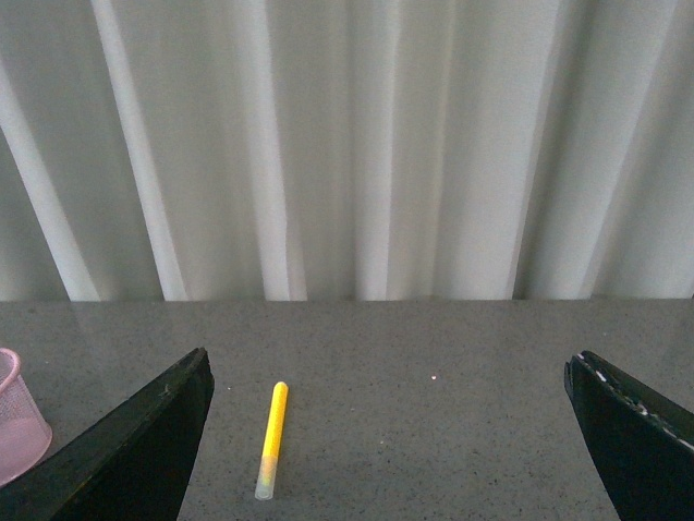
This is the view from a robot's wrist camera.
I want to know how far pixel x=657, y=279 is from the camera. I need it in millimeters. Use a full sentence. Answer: The camera sees pixel x=657, y=279 at a depth of 639 mm.
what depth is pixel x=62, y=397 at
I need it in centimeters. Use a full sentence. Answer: Looking through the camera, pixel x=62, y=397 is about 48.9 cm away.
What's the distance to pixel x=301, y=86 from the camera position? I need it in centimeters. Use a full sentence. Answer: The estimated depth of pixel x=301, y=86 from the camera is 52.9 cm.
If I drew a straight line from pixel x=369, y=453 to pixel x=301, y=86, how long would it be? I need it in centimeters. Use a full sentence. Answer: From pixel x=369, y=453 to pixel x=301, y=86 it is 42.1 cm.
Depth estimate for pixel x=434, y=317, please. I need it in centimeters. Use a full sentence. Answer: From where the picture was taken, pixel x=434, y=317 is about 61.2 cm away.
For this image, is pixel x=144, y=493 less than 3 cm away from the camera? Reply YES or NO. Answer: NO
